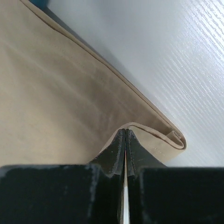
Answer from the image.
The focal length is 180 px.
> How far is the spot at pixel (15, 90) from where the picture was taken (mm)? Answer in JSON.
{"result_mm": 241}
> From the camera, how far is the doubled hem at (162, 135) (mm)? Answer in JSON.
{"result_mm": 191}
> is the spot at pixel (164, 18) nearer to camera compared to the spot at pixel (51, 64)
Answer in JSON.
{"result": true}
> For this image, determine the depth of the spot at pixel (55, 150). (Unit: mm) Answer in JSON.
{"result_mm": 270}
